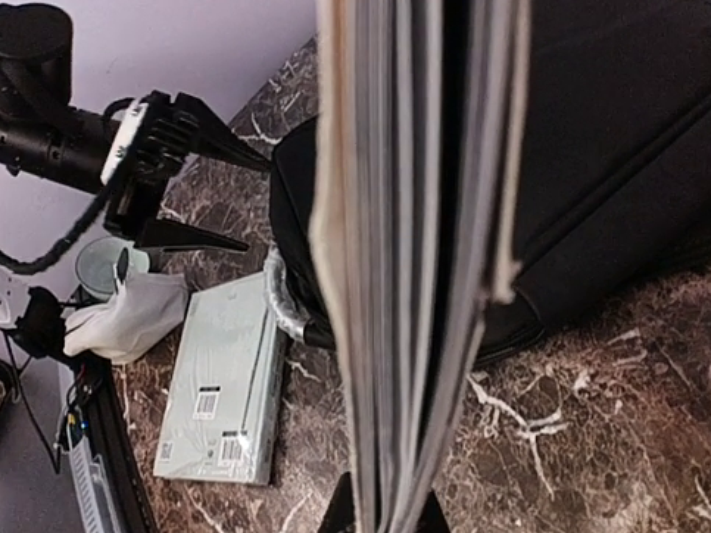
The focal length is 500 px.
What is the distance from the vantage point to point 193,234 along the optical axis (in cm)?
33.3

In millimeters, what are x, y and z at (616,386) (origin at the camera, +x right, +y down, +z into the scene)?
(165, 78, 286)

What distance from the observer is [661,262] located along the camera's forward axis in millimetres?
292

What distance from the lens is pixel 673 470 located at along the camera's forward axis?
239 millimetres

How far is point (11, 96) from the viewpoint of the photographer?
0.250m

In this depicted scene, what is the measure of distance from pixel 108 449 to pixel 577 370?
1.776 ft

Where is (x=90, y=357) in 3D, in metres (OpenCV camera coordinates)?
(-0.389, 0.136, 0.667)

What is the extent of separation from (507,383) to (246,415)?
0.228m

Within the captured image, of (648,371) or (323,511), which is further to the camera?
(323,511)

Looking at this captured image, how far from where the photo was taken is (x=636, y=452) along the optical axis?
258mm

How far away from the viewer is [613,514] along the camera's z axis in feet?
0.812

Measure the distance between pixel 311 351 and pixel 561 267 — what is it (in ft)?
0.791

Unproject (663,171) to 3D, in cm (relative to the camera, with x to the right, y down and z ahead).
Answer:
(19.2, -5.8, 27.0)

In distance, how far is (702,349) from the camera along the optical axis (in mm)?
261

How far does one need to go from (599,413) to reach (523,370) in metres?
0.063

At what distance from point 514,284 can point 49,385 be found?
77.5 cm

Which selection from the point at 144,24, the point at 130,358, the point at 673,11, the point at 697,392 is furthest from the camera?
the point at 144,24

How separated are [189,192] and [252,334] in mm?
386

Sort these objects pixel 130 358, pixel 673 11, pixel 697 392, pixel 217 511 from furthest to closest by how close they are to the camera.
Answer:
pixel 130 358 → pixel 217 511 → pixel 673 11 → pixel 697 392

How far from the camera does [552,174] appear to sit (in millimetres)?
316

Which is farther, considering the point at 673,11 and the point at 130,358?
the point at 130,358

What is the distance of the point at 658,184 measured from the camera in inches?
10.64

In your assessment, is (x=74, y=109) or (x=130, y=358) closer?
(x=74, y=109)
